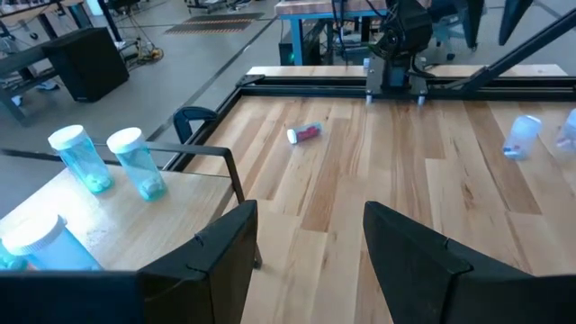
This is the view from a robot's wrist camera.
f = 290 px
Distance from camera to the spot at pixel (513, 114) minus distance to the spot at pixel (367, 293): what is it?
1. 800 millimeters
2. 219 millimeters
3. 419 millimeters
2
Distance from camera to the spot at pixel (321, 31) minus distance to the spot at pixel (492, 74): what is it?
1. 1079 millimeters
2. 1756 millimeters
2
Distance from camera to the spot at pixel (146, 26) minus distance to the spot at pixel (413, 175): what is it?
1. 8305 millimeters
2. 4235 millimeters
2
